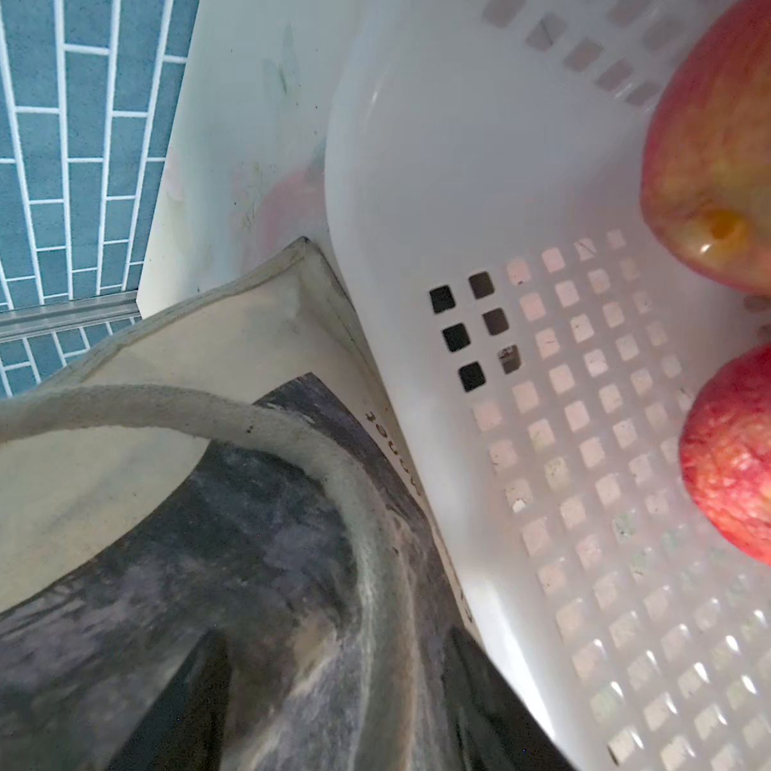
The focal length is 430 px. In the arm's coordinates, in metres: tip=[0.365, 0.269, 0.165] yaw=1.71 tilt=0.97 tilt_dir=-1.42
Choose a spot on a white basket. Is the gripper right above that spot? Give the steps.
White basket: pixel (675, 656)
Spot straight below the gripper: (453, 562)
Offset right in the picture ≈ 0.042 m
Offset up in the picture ≈ -0.022 m
Picture right, in the arm's axes = (cos(yaw), sin(yaw)) = (cos(1.71), sin(1.71)) = (-0.139, 0.990)
Picture up, in the arm's axes = (-sin(yaw), cos(yaw)) = (-0.990, -0.139)
Move = offset right · picture right + offset up · picture up = 0.042 · (-0.139, 0.990) + (-0.022) · (-0.990, -0.139) = (0.016, 0.045) m
Target = tip + move = (0.365, 0.269) + (0.016, 0.045) = (0.381, 0.314) m
Distance to move = √(0.016² + 0.045²) = 0.048 m
Lined up (within 0.02 m)? 0.048 ≥ 0.02, so no
